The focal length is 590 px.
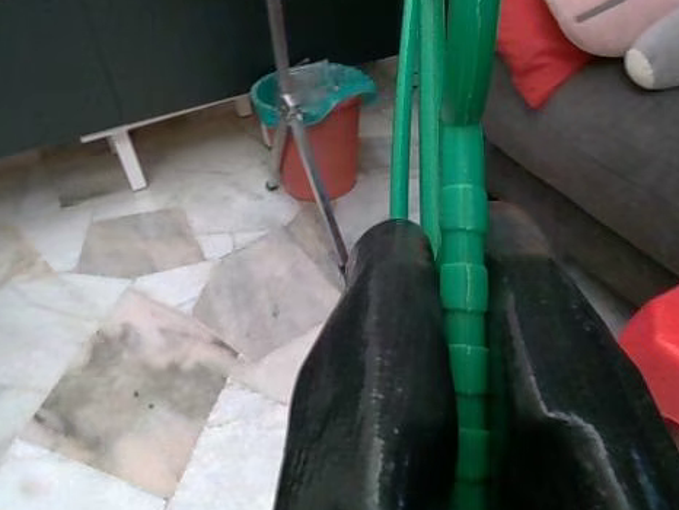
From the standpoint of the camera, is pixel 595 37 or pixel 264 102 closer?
pixel 595 37

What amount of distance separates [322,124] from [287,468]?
1237 mm

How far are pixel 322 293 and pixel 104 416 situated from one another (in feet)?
1.451

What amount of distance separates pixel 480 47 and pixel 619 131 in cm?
92.1

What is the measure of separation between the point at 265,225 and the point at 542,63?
688mm

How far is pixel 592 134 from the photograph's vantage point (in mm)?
916

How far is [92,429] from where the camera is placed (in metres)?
0.961

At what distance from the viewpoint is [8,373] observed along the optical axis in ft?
3.540

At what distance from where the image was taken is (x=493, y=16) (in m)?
0.073

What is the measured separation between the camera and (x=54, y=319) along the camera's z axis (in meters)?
1.177

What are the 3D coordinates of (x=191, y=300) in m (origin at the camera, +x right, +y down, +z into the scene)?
(-0.292, 0.090, 1.181)

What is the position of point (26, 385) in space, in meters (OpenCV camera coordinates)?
(-0.549, 0.229, 1.052)

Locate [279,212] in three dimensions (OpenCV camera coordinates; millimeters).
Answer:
(-140, -102, 1396)

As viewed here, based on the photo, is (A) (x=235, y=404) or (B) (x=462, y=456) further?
(A) (x=235, y=404)

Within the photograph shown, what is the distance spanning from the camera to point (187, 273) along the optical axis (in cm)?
125.2

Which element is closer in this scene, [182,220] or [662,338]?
[662,338]

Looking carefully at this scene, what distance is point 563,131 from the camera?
963 mm

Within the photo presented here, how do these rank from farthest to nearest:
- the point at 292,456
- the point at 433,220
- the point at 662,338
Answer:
the point at 662,338
the point at 433,220
the point at 292,456

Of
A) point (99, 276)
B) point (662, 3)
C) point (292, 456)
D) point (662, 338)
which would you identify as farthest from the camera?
point (99, 276)

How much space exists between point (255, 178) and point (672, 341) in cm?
116.1

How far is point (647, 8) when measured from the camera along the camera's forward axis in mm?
838

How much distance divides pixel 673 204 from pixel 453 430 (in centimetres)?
90.7

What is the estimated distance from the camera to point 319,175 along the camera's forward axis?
45.18 inches
